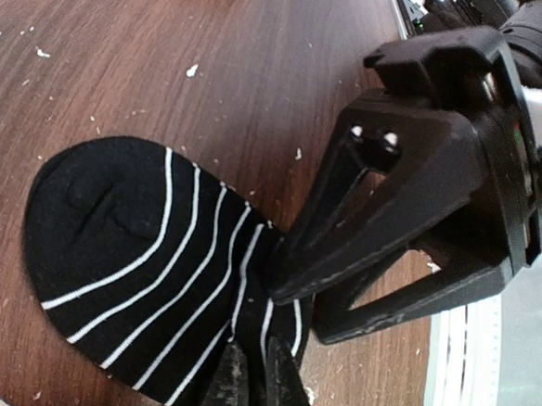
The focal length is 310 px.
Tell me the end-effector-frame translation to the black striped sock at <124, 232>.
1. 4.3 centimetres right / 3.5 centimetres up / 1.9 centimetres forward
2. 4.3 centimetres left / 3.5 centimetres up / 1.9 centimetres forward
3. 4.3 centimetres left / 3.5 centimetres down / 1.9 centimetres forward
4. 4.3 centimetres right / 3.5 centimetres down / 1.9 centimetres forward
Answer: 2
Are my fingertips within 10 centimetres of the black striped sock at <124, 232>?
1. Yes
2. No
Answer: 1
